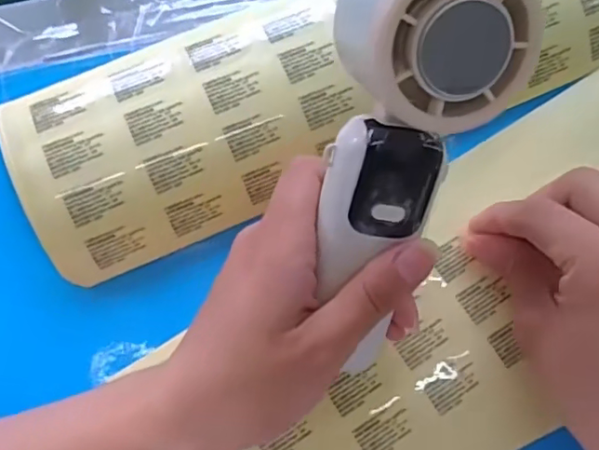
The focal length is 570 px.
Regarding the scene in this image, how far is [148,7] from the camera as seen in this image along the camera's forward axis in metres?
0.303

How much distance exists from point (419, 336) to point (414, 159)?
0.327 ft

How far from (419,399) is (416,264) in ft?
0.267

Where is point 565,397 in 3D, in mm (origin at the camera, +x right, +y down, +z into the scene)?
(102, 66, 225)

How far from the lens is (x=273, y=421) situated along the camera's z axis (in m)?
0.212

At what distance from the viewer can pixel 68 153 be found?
24.8 centimetres

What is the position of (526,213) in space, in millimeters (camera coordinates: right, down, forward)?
(94, -5, 239)

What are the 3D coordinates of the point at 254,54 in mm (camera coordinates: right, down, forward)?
(-21, -80, 265)

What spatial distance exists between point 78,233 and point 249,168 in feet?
0.266

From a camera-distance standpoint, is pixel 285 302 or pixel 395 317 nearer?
pixel 285 302

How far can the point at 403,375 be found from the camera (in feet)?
0.871

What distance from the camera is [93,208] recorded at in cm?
25.0

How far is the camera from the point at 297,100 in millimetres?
262

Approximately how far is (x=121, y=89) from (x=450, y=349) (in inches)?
7.59

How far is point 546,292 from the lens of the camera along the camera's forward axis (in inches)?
9.45

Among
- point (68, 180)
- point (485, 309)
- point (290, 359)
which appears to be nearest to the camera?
point (290, 359)

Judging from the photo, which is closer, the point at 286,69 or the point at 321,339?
the point at 321,339

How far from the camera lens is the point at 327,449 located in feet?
0.845

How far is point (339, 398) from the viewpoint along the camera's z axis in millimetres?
264

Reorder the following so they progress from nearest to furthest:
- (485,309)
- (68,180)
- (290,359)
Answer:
(290,359)
(68,180)
(485,309)

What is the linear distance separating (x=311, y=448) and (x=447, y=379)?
0.069 meters

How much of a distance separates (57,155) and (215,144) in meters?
0.069

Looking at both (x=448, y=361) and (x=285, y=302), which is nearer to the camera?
(x=285, y=302)
